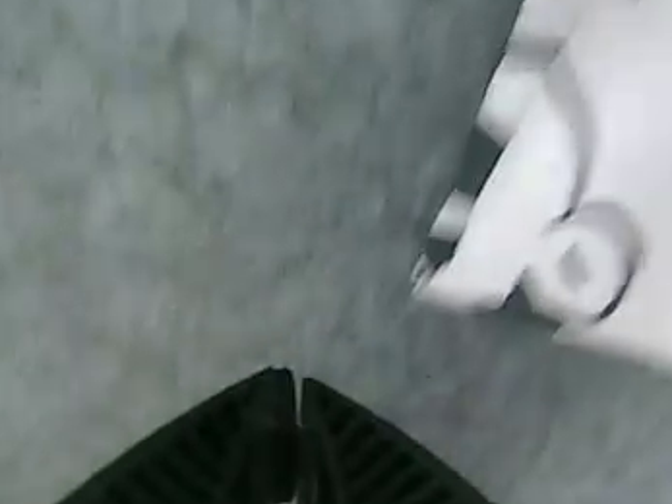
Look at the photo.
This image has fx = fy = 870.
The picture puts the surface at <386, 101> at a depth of 20.0 centimeters.
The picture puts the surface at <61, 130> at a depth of 20.6 centimeters.
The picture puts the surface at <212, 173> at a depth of 20.9 centimeters.
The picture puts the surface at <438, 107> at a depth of 20.0 centimeters.
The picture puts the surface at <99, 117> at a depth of 20.5 centimeters.
